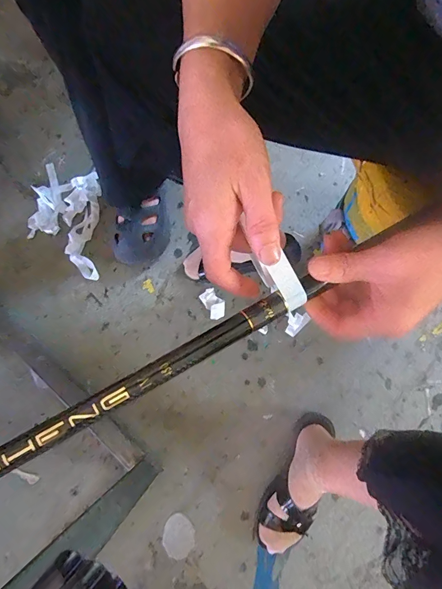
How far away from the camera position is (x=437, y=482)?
34.4 centimetres

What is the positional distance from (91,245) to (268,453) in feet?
1.843

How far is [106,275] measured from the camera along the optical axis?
2.509 ft

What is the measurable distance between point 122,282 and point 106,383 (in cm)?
20.9

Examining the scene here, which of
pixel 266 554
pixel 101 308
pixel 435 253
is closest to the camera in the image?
pixel 435 253

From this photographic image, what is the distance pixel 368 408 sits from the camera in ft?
2.257

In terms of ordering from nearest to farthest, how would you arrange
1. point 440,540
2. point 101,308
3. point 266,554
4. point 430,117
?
point 440,540, point 430,117, point 266,554, point 101,308

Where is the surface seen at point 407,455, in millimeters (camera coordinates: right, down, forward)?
(204, 176, 394)

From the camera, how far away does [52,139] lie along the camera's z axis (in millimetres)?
851

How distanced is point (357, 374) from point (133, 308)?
1.541ft

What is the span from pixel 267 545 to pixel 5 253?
0.764 meters

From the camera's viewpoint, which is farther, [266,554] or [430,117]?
[266,554]

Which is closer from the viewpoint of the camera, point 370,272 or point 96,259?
point 370,272

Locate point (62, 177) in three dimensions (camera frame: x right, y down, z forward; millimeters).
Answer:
(-360, -266, 820)

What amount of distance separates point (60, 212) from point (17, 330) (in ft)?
0.876

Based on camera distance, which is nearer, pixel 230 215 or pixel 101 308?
pixel 230 215

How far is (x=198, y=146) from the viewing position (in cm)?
23.5

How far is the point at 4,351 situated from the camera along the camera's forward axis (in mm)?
714

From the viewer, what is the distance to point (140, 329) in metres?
0.740

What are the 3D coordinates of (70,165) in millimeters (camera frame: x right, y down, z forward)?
(-345, -296, 825)

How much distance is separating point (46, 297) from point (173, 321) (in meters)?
0.270

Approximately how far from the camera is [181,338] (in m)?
0.727

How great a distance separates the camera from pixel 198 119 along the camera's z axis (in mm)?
234
